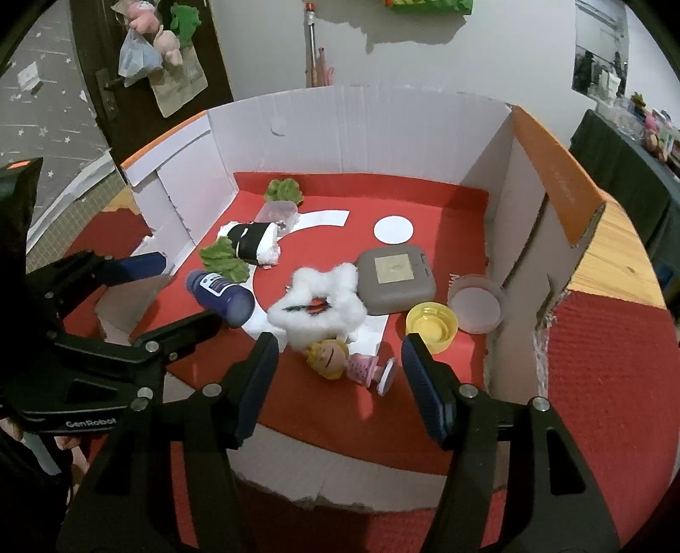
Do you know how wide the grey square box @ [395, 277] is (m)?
That'd be about 0.048 meters.
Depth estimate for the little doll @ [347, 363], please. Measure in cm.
13.4 centimeters, roughly.
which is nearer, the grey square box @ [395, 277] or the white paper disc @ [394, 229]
I'd say the grey square box.
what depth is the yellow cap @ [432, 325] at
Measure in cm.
That's 14.7 centimeters.
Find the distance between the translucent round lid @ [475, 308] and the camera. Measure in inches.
The camera is 5.9 inches from the translucent round lid @ [475, 308].
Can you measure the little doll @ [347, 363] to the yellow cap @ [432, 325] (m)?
It's about 0.056 meters.
